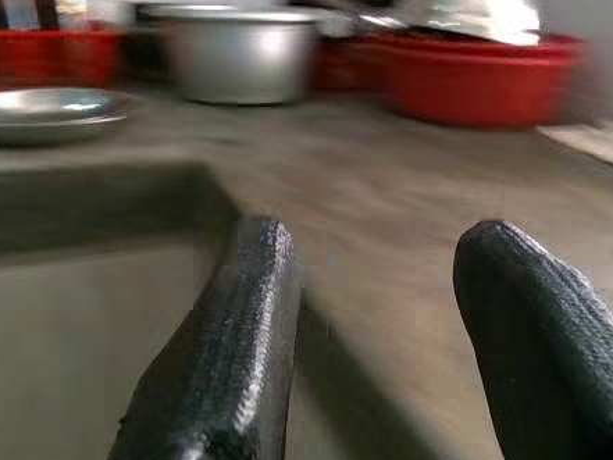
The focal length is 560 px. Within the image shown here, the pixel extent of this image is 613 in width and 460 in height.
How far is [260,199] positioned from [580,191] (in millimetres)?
280

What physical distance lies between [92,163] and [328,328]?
0.320 metres

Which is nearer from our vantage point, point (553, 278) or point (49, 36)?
point (553, 278)

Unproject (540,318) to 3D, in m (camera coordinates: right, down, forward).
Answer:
(0.029, 0.011, 0.070)

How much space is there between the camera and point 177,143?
1.892ft

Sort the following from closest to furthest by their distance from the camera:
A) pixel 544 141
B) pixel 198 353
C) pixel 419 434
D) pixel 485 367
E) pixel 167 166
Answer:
pixel 198 353 < pixel 485 367 < pixel 419 434 < pixel 167 166 < pixel 544 141

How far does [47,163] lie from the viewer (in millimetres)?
506

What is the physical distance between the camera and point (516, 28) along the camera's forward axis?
0.681m

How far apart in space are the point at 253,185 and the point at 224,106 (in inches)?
12.70

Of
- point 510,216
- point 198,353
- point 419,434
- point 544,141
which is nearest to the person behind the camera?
point 198,353

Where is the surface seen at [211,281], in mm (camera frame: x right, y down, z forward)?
(-13, 7, 79)

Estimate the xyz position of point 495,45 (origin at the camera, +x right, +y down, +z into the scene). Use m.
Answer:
(0.225, -0.220, 0.653)

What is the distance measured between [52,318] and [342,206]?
1.020ft

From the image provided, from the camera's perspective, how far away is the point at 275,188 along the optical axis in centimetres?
46.3

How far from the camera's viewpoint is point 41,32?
74.5 centimetres

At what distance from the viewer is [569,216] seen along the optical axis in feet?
1.408

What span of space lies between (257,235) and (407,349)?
19.0cm

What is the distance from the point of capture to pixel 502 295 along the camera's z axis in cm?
8.2

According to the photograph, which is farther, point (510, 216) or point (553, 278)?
point (510, 216)

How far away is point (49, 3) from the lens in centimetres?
76.2

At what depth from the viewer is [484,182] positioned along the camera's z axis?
49.6cm

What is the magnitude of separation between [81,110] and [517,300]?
669 mm

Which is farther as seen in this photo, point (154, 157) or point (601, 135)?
point (601, 135)
